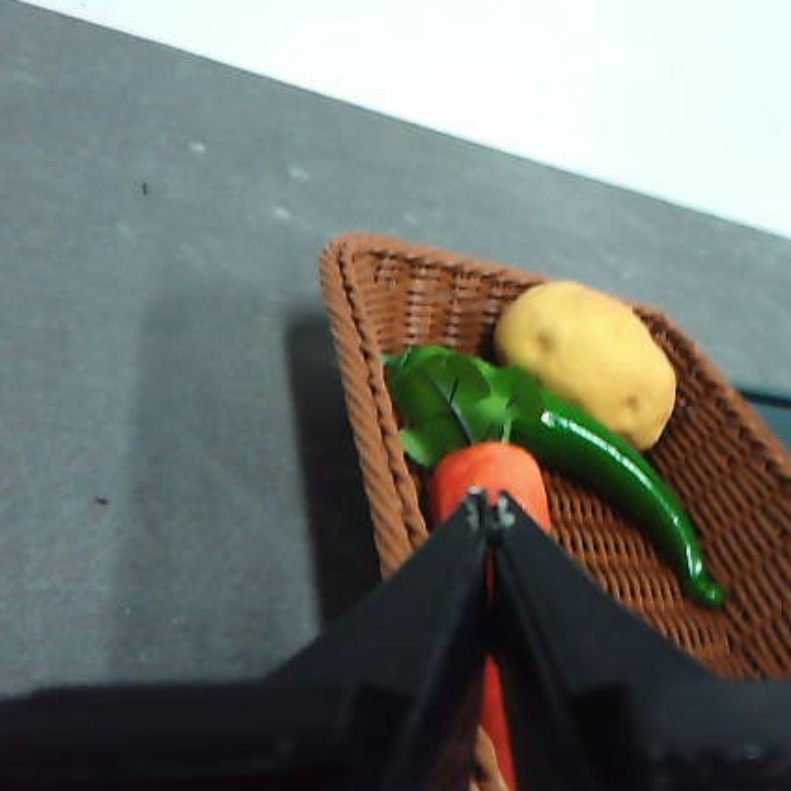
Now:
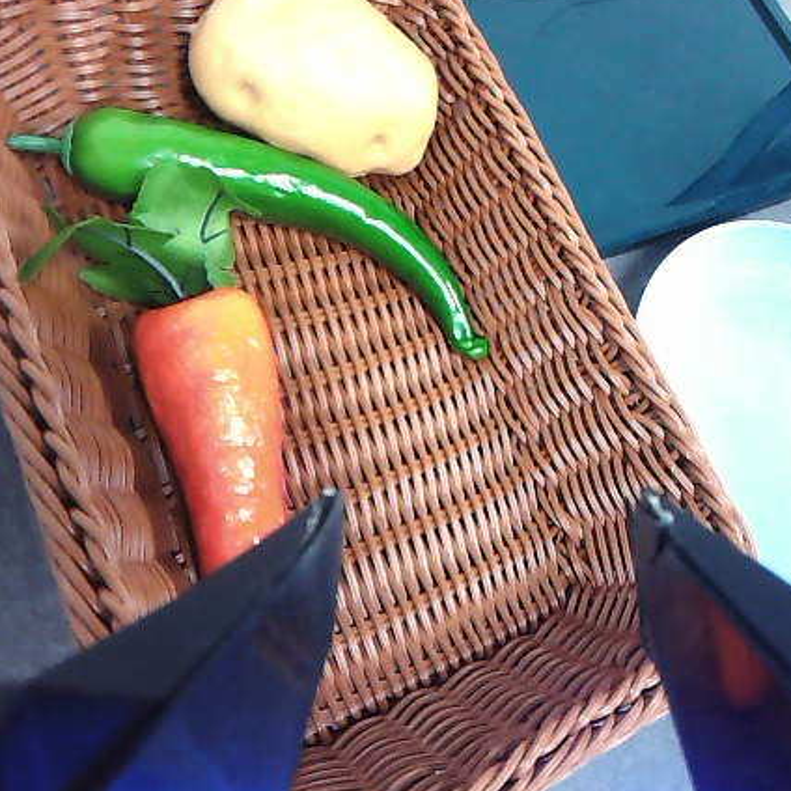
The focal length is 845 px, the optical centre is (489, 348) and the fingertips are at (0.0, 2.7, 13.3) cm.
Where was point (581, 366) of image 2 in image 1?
out of view
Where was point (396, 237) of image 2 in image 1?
[641, 477]
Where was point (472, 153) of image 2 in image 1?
[705, 438]
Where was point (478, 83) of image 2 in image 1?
[710, 386]
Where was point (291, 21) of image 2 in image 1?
[579, 301]
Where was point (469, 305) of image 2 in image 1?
[704, 554]
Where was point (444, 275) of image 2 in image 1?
[682, 522]
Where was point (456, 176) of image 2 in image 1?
[688, 456]
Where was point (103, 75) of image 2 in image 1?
[424, 338]
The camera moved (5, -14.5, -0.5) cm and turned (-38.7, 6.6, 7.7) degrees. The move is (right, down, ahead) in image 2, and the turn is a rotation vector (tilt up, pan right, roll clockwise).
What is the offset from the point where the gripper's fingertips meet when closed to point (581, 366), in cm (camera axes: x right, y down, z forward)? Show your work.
In image 1: out of view, so can't triangulate
Depth ≈ 31.4 cm
Right of the camera = (x - centre x) * depth / focal length = (581 - 489) * 31.4 / 845 = 3.4 cm
Down from the camera = (y - centre y) * depth / focal length = (366 - 348) * 31.4 / 845 = 0.7 cm
From the fingertips = (right, down, depth) - fingertips = (3.4, 0.7, 31.4) - (0.0, 2.7, 13.3) = (3.4, -2.0, 18.1) cm
Between the fingers? no
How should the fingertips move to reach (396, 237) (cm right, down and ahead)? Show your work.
In image 1: (641, 477)
Lens distortion: small
With the camera's turn undone = (641, 477) rotated by (38.7, -6.6, -7.7) degrees = (528, -155)
Disparity in y = -155 - 237 = -392 px
Pixels from centre = -155 - 348 = -503 px
Depth = (focal length * move down - pixels from centre * move ahead) / disparity = (845 * (-14.5) - (-503) * (-0.5)) / (-392) = (-12252.5 - 251.5) / (-392) = -12504 / (-392) = 31.9 cm
Right of the camera = (x - centre x) * depth / focal length = (396 - 489) * 31.9 / 845 = -3.5 cm
Down from the camera = (y - centre y) * depth / focal length = (237 - 348) * 31.9 / 845 = -4.2 cm
From the fingertips = (right, down, depth) - fingertips = (-3.5, -4.2, 31.9) - (0.0, 2.7, 13.3) = (-3.5, -6.9, 18.6) cm
Between the fingers? no
